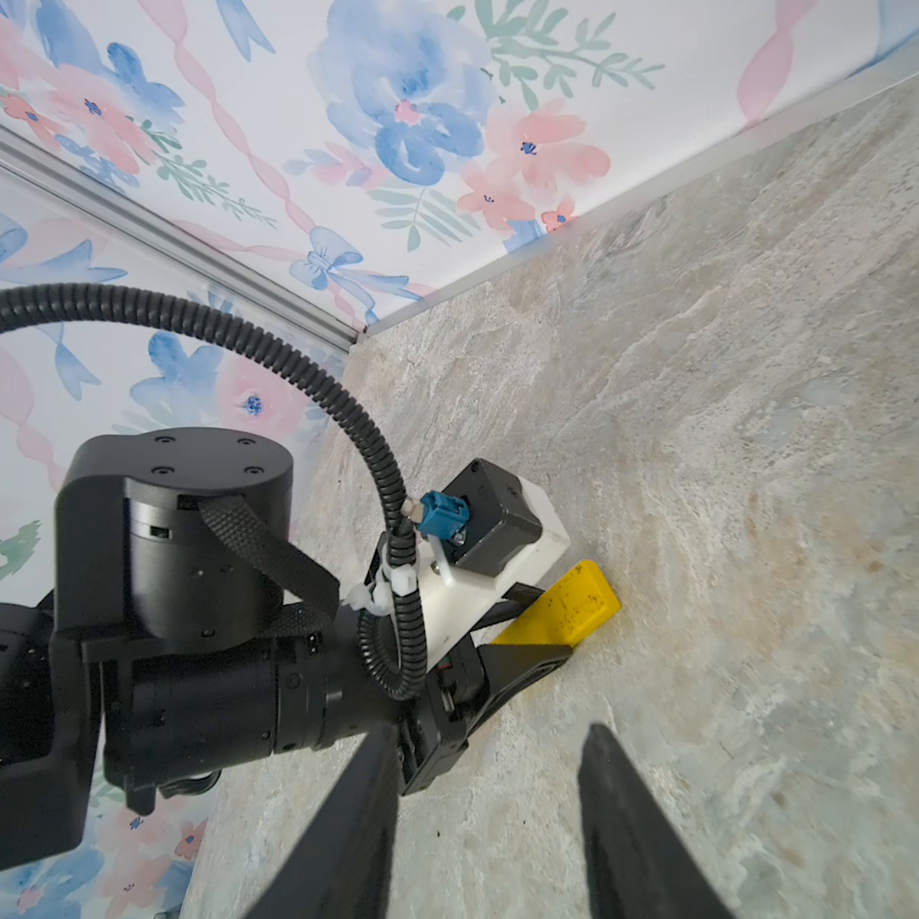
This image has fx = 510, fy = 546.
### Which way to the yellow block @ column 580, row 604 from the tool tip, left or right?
right

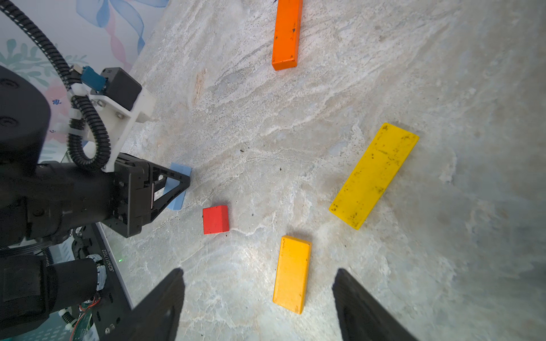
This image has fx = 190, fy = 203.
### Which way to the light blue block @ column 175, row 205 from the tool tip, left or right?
left

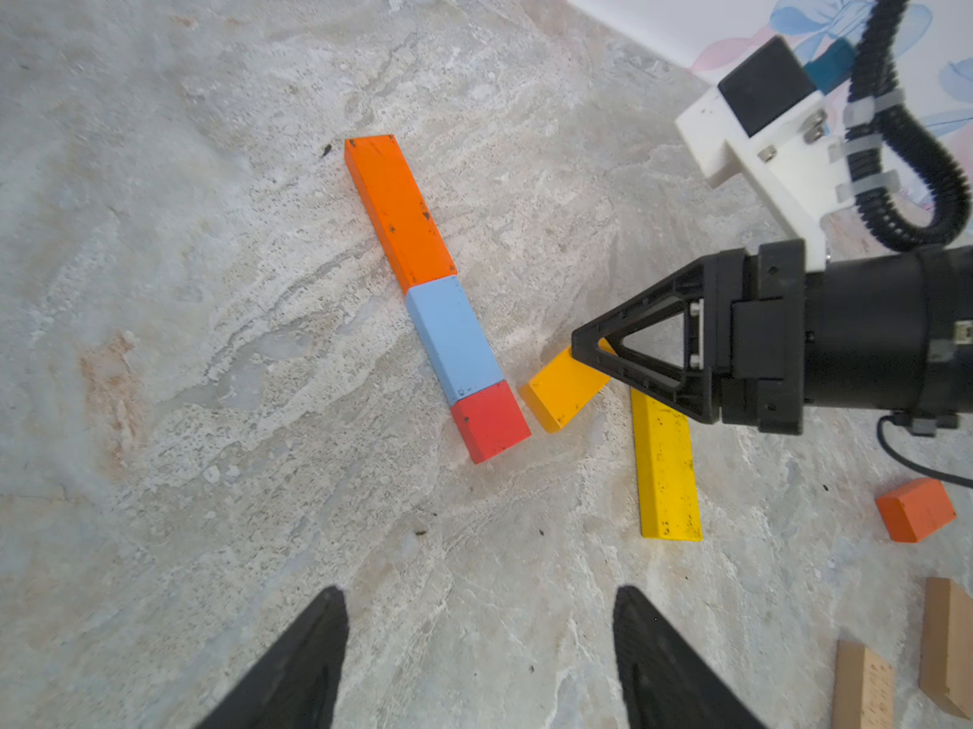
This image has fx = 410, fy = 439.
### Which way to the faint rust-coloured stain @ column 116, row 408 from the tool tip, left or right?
left

